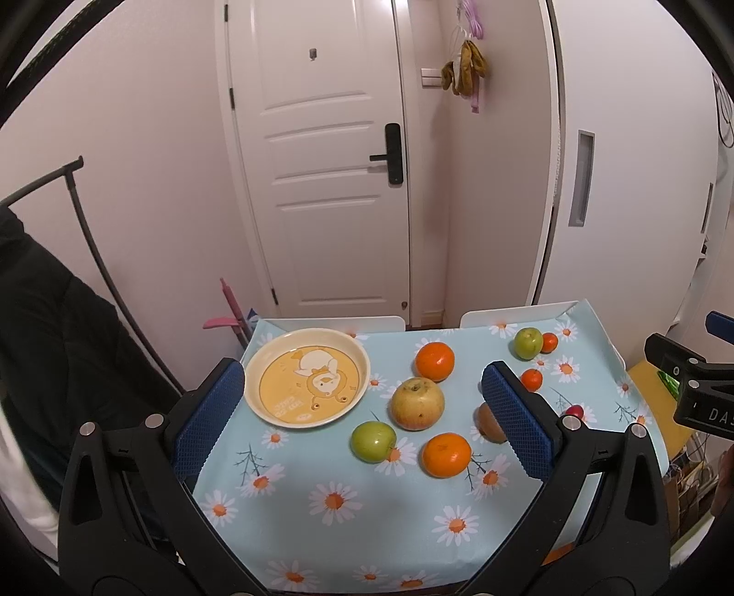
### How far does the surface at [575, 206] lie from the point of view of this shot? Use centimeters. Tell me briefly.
From the viewpoint of this photo, the surface at [575, 206] is 43.5 cm away.

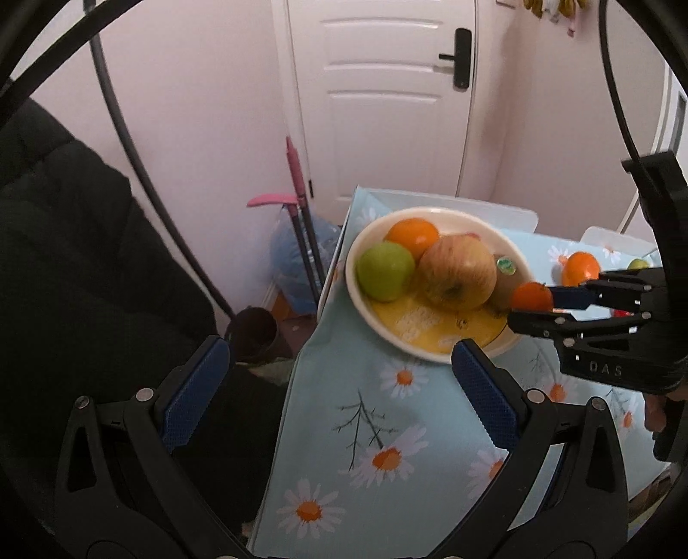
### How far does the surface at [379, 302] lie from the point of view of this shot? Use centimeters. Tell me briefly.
From the viewpoint of this photo, the surface at [379, 302] is 25.2 cm away.

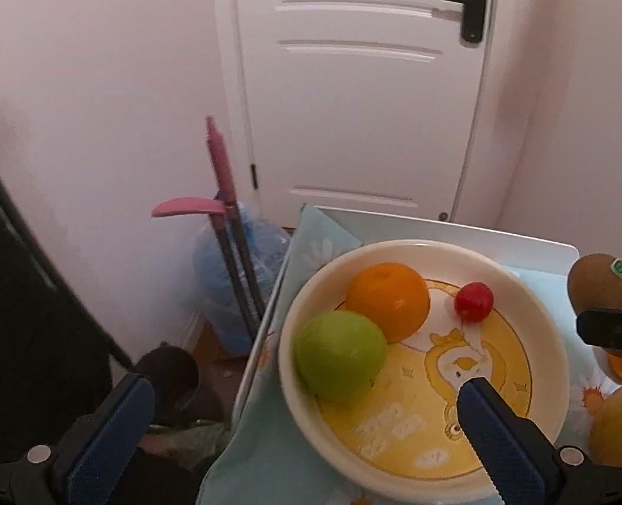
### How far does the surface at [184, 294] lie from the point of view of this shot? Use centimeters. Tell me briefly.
From the viewpoint of this photo, the surface at [184, 294] is 101.6 cm away.

